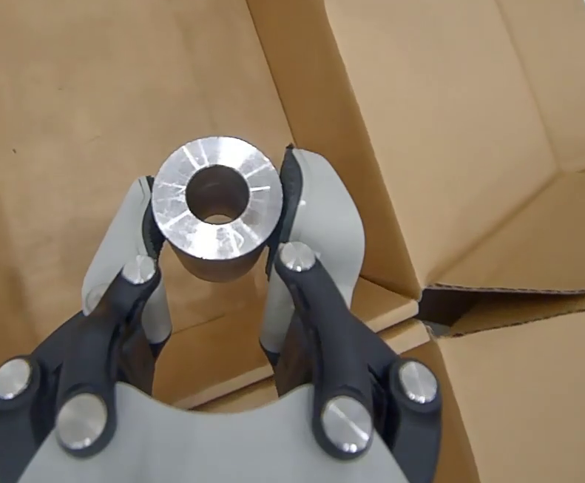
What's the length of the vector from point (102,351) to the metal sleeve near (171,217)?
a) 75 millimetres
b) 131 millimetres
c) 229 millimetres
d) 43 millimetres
d
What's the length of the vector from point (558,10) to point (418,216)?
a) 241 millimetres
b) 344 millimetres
a
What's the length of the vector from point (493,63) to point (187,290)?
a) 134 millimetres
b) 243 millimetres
b
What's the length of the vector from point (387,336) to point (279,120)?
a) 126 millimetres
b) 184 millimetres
a
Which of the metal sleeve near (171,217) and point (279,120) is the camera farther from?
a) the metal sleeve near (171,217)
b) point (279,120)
b
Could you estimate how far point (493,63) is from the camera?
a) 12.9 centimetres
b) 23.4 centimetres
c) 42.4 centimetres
b
